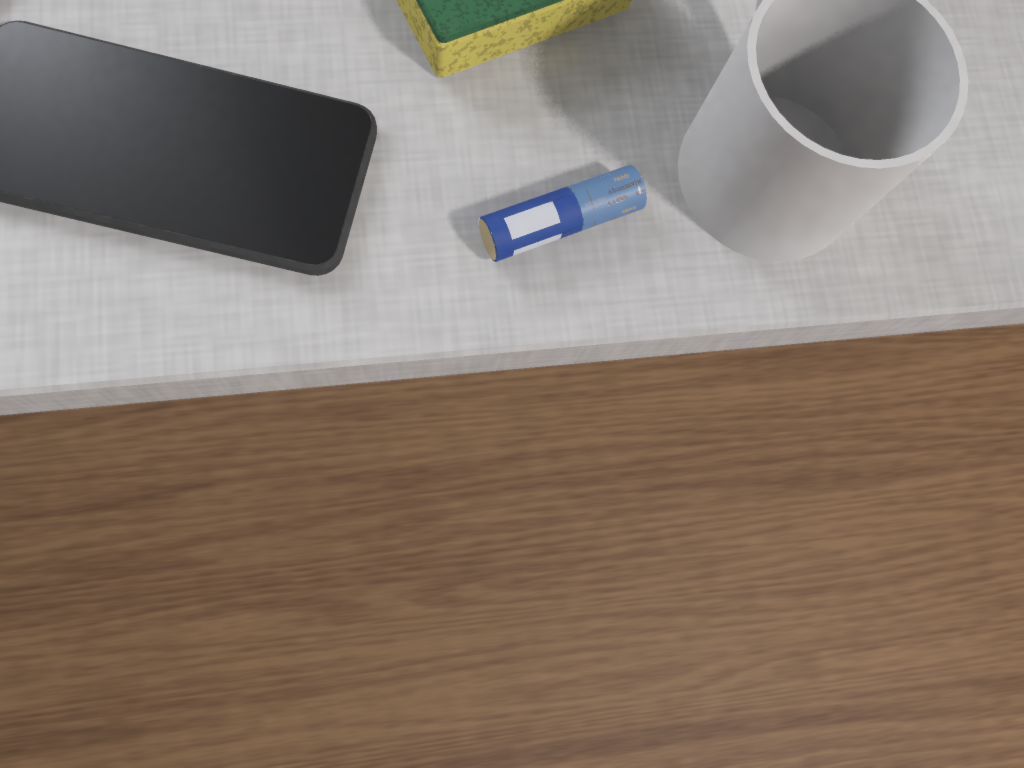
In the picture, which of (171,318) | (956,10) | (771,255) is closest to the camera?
(171,318)

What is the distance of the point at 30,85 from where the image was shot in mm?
341

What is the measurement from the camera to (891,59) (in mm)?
334

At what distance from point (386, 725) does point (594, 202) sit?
979 millimetres

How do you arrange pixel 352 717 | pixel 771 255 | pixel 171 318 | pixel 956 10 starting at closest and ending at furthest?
1. pixel 171 318
2. pixel 771 255
3. pixel 956 10
4. pixel 352 717

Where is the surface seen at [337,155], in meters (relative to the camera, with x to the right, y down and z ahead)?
(-0.068, -0.089, 0.348)

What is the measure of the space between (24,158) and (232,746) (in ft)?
3.210

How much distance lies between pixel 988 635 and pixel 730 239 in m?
1.167

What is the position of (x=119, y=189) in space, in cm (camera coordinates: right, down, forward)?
(-14.7, -7.3, 33.5)

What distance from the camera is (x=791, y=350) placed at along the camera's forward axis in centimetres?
135.4

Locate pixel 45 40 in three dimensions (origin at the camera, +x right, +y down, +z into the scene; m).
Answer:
(-0.181, -0.133, 0.347)

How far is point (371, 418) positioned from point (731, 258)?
3.086 feet

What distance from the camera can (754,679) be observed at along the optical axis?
1.224 meters

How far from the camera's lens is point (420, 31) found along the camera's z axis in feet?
1.189

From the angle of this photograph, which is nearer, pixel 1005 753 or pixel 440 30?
pixel 440 30

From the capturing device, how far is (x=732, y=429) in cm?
131.1

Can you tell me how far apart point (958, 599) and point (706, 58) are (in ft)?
3.764

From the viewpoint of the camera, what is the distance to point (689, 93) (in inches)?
15.08

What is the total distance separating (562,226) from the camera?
13.56 inches

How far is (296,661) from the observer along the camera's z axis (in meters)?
1.164

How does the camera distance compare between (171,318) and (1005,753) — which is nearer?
(171,318)

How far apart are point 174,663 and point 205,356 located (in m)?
0.951
